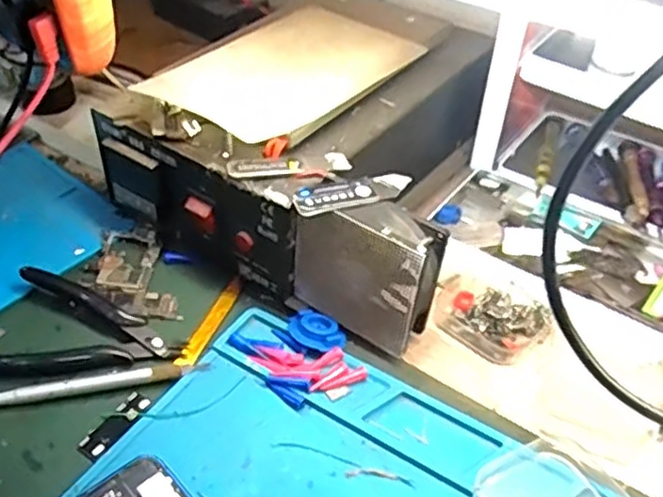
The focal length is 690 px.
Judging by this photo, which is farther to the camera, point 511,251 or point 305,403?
point 511,251

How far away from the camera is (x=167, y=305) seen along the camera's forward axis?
17.01 inches

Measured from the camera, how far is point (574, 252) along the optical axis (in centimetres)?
48.5

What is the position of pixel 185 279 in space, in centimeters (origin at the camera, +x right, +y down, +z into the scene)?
(-9.8, 2.1, 45.3)

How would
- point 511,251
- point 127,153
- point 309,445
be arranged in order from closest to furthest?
point 309,445 < point 127,153 < point 511,251

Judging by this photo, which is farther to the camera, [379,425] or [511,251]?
[511,251]

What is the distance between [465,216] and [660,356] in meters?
0.163

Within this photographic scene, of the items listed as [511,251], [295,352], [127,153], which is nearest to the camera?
[295,352]

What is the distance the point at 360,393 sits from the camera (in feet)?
1.262

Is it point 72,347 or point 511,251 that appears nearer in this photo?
point 72,347

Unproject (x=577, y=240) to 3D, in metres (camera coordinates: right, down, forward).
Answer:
(0.169, -0.005, 0.491)

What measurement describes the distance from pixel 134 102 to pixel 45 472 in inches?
9.33

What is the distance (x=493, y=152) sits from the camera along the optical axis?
0.539 metres

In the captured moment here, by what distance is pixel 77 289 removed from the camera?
437 mm

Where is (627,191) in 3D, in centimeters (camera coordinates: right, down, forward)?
(21.1, -4.0, 51.3)

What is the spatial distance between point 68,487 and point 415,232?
0.222 metres

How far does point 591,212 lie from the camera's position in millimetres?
507

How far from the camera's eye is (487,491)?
340mm

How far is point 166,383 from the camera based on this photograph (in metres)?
0.386

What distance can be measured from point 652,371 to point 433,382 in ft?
0.412

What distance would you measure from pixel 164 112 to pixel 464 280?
22.2 centimetres

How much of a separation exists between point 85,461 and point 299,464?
11.3cm

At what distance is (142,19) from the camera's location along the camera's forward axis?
0.718 meters
